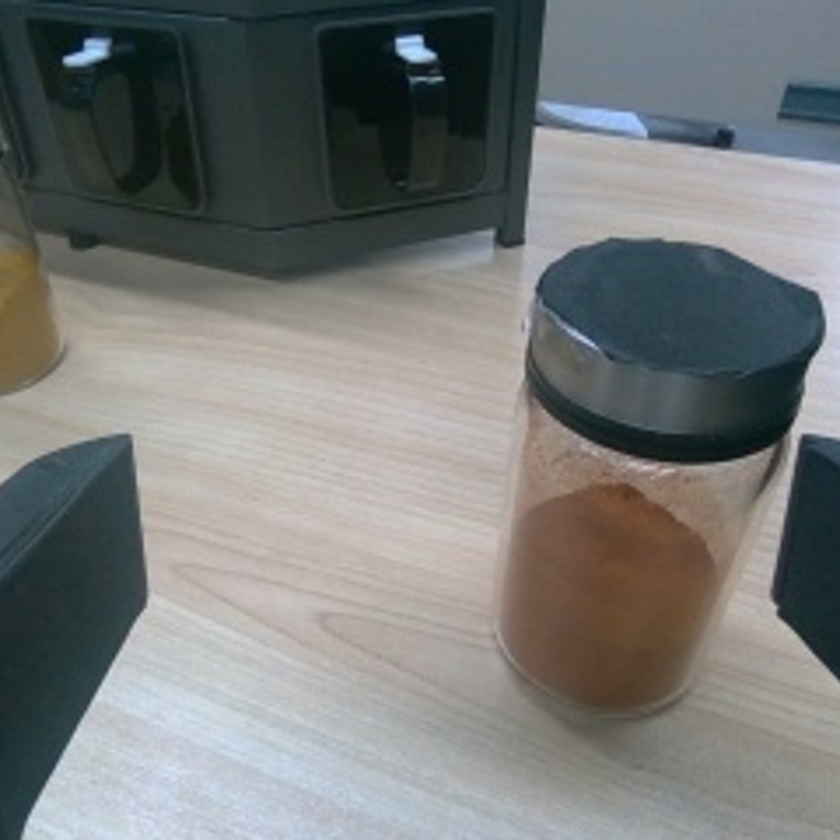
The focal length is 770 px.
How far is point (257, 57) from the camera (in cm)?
33.9
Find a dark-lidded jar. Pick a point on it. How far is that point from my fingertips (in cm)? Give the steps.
Where the fingertips would meet: at (454, 465), depth ≈ 11.2 cm
Dark-lidded jar: at (677, 337), depth ≈ 15.5 cm
Forward = object depth − fingertip depth = 15.5 − 11.2 = 4.3 cm
Right of the fingertips ≈ 4.9 cm
Down from the fingertips ≈ -2.4 cm
Distance = √(forward² + right² + down²) = √(4.3² + 4.9² + (-2.4)²) = 6.9 cm
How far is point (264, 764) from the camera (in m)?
0.20
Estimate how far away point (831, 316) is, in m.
0.40
